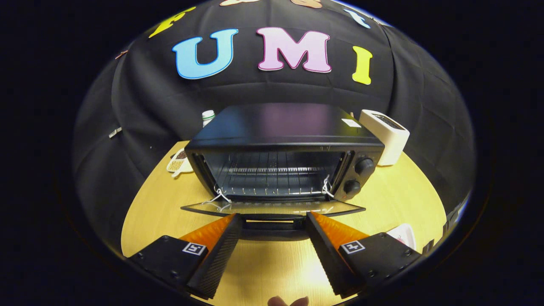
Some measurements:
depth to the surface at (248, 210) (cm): 28.8
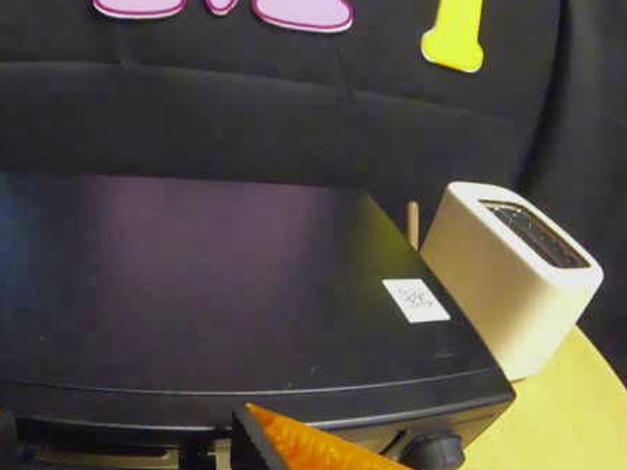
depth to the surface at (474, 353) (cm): 21.9
